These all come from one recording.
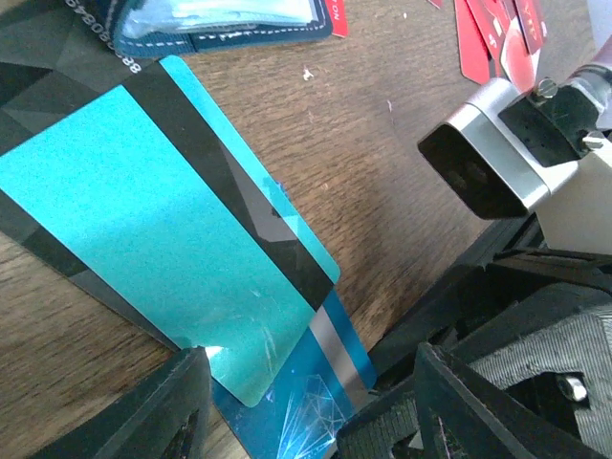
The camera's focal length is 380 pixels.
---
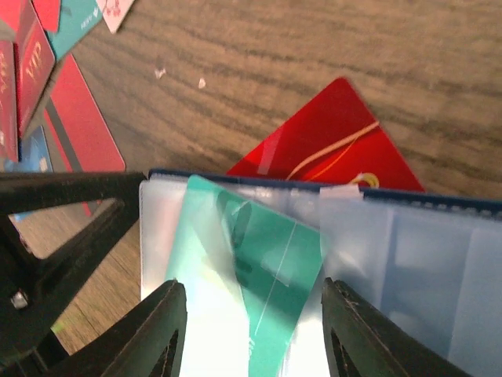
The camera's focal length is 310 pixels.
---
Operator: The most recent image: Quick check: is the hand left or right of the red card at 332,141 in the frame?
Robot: Left
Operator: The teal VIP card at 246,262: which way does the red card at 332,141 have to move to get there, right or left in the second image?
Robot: Left
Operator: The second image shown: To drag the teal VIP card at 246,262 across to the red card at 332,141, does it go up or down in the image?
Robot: Up
